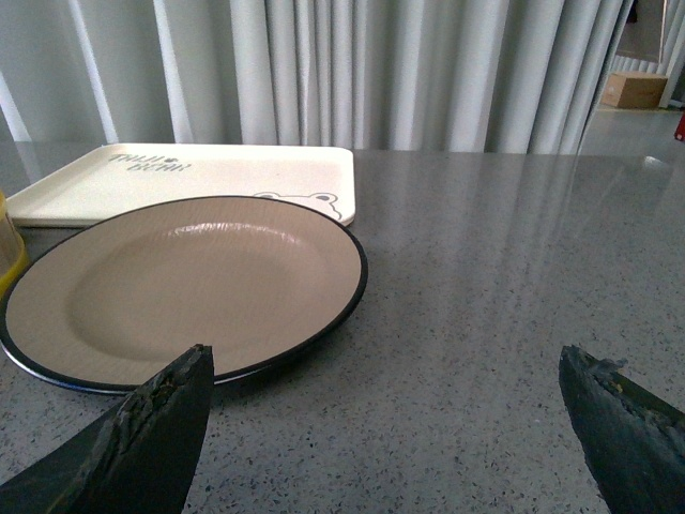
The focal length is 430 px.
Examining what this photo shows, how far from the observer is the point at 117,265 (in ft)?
1.025

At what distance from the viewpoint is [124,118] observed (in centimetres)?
67.6

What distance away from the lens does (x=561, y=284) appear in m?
0.364

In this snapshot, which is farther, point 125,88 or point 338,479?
point 125,88

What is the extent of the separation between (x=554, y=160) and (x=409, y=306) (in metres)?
0.497

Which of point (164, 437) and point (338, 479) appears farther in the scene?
point (338, 479)

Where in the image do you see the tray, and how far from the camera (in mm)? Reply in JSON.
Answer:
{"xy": [194, 172], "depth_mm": 593}

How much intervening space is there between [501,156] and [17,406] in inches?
26.86

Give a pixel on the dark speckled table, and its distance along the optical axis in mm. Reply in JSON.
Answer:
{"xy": [503, 290], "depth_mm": 353}

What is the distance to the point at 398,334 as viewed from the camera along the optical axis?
0.301 meters

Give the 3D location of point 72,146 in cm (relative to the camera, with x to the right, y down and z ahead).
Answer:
(-45.9, -19.7, 71.6)

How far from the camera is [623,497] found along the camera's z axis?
0.262 feet

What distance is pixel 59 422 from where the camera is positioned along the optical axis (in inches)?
9.12

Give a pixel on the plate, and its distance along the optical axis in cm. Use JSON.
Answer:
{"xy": [183, 283], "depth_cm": 31.9}

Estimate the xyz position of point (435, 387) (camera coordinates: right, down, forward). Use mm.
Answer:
(56, 76, 258)

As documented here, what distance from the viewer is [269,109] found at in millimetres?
679

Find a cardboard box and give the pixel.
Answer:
(634,90)

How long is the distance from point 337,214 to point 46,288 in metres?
0.282

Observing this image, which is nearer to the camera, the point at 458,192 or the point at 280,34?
the point at 458,192

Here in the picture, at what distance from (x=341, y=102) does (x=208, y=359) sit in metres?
0.636

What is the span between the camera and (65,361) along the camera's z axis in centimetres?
20.9
